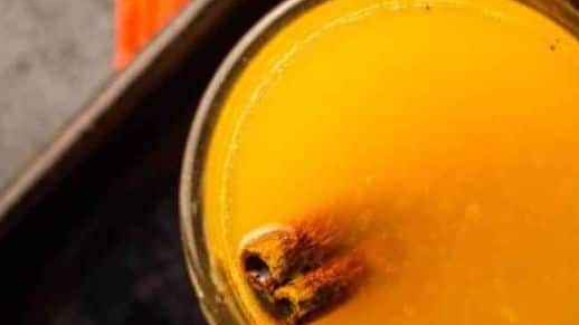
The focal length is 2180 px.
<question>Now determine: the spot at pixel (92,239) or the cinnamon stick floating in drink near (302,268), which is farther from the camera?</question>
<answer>spot at pixel (92,239)</answer>
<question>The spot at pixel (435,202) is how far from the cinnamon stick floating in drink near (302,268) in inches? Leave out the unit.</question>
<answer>1.1</answer>
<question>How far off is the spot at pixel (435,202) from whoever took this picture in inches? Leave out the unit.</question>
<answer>15.2</answer>
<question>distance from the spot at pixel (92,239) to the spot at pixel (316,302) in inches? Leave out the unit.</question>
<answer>3.6</answer>
